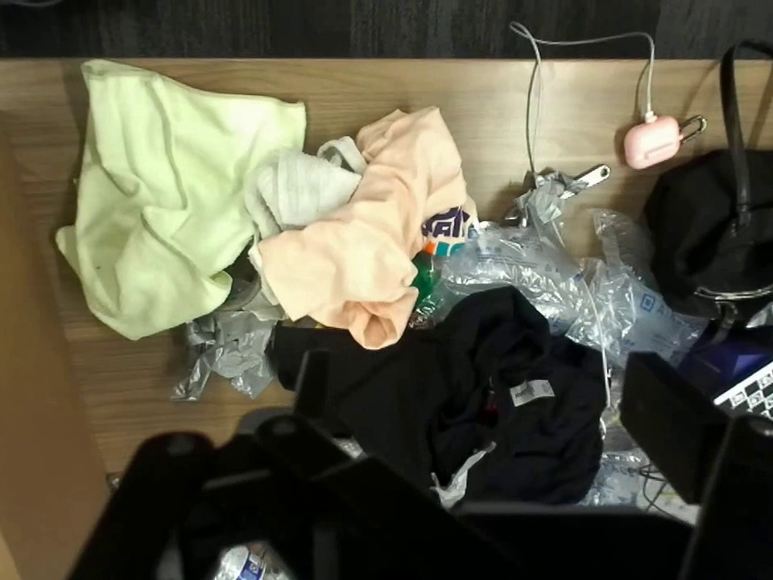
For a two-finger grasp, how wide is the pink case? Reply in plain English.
Measured across, the pink case comes to 7.0 centimetres.

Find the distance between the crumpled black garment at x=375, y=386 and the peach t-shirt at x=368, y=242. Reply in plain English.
Taking depth into account, the crumpled black garment and the peach t-shirt are 16.3 centimetres apart.

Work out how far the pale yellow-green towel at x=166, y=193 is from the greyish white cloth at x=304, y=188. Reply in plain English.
Between the pale yellow-green towel and the greyish white cloth, the distance is 14.0 centimetres.

